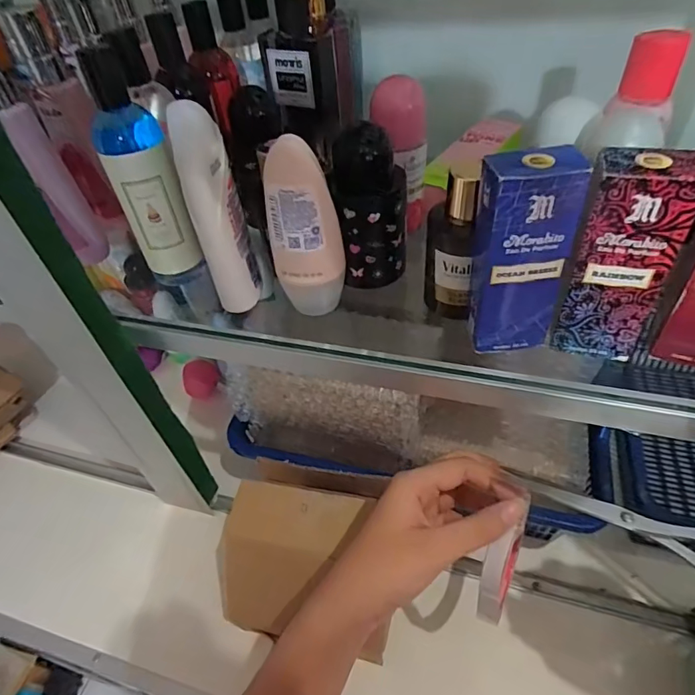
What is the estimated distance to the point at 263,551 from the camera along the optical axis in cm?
36.3

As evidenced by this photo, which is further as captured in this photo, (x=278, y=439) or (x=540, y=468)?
(x=278, y=439)

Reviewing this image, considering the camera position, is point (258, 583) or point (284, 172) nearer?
point (284, 172)

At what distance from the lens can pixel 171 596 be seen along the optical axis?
41.7 centimetres

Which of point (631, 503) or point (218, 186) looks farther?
point (631, 503)

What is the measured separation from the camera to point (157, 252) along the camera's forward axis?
0.322 metres

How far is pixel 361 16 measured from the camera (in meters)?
0.442

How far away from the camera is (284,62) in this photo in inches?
14.90

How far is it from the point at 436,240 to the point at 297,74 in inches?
8.28

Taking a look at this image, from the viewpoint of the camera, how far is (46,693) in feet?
3.734

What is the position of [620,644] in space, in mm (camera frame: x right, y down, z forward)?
(221, 240, 378)

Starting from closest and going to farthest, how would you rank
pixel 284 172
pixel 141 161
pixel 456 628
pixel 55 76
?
pixel 284 172, pixel 141 161, pixel 55 76, pixel 456 628

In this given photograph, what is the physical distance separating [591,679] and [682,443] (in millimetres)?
203

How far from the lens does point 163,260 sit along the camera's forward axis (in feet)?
1.076

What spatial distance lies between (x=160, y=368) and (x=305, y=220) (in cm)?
44.3

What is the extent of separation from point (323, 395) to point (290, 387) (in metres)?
0.030

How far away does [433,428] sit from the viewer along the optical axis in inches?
16.75

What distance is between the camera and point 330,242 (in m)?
0.274

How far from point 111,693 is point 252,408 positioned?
3.989ft

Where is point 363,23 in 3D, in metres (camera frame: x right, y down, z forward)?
(0.016, -0.309, 0.445)

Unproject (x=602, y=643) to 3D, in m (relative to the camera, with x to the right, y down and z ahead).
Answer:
(0.208, 0.241, 0.380)

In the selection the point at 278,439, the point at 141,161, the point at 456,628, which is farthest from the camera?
the point at 278,439

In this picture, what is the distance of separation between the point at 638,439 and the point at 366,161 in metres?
0.329
